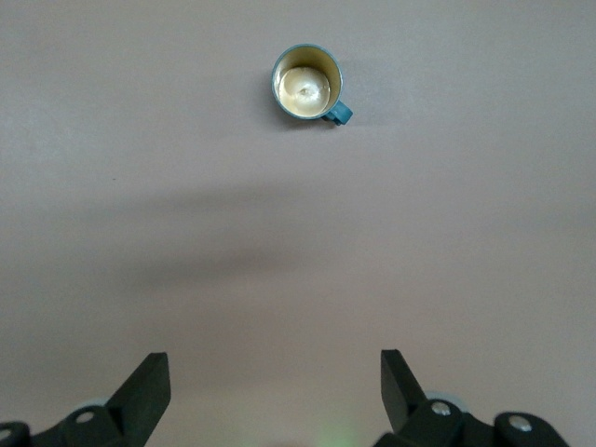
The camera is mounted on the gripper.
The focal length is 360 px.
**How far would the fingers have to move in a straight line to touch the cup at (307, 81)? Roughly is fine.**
About 17 in straight-line.

